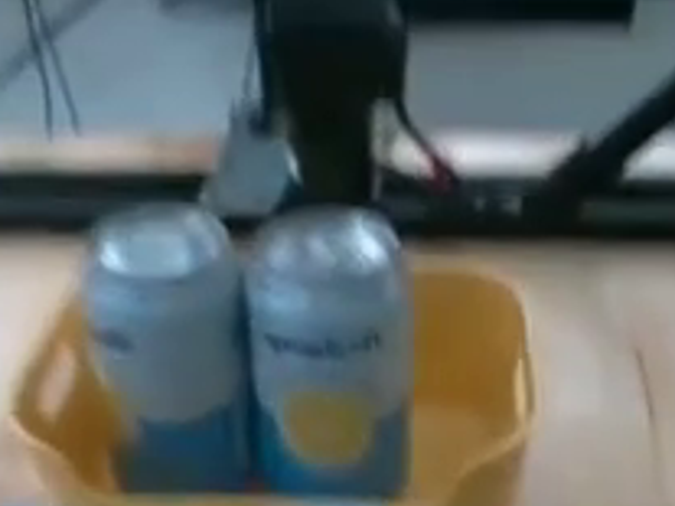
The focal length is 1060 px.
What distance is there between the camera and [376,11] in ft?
2.001

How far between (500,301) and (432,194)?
23.7 centimetres

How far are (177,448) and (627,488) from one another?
0.202 m

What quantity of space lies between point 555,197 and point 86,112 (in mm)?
2541

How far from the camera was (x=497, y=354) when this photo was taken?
0.476 m

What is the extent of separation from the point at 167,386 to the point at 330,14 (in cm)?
27.3

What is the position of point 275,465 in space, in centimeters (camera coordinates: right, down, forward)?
(-2.5, 8.8, 43.1)

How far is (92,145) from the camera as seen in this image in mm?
827

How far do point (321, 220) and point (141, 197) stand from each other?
332 millimetres

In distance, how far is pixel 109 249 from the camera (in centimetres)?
41.4

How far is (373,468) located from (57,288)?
29.6cm

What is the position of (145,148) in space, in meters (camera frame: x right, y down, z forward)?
(-0.146, -0.077, 0.825)

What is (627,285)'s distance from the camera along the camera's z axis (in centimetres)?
62.8

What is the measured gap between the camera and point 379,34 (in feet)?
2.002

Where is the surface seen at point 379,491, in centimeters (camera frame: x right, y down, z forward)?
(1.8, 9.9, 43.1)

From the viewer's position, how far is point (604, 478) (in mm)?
473

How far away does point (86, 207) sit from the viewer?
71.5 cm

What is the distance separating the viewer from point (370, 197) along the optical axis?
678mm
